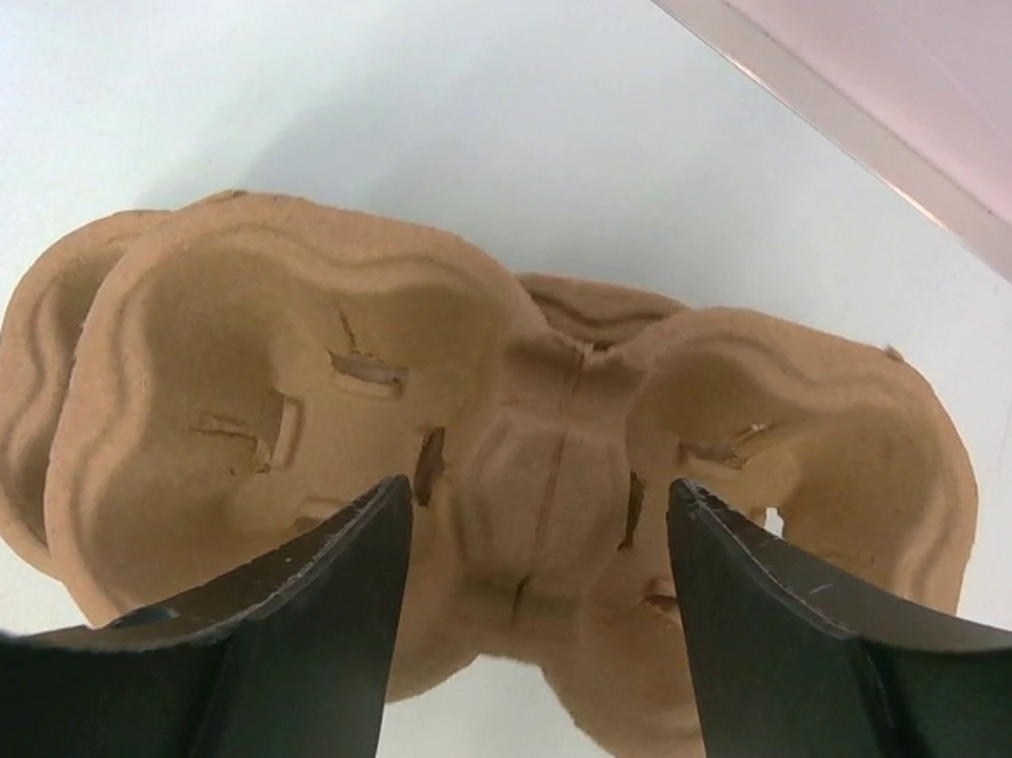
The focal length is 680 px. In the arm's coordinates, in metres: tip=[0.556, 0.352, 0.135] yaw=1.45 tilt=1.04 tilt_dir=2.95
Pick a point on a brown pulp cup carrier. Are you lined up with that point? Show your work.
Brown pulp cup carrier: pixel (219, 365)
Where the gripper would land if it went straight down: (538, 491)
Gap right in the image ≈ -0.073 m
Gap up in the image ≈ 0.029 m
Image right, in the arm's axes = (cos(yaw), sin(yaw)) = (cos(1.45), sin(1.45)) = (0.121, 0.993)
Image up, in the arm's axes = (-sin(yaw), cos(yaw)) = (-0.993, 0.121)
Move = gap right · image right + gap up · image up = -0.073 · (0.121, 0.993) + 0.029 · (-0.993, 0.121) = (-0.038, -0.069) m
New position = tip + move = (0.556, 0.352) + (-0.038, -0.069) = (0.518, 0.283) m
Distance to move = √((-0.038)² + (-0.069)²) = 0.079 m
Lined up (within 0.02 m)? 0.079 ≥ 0.02, so no
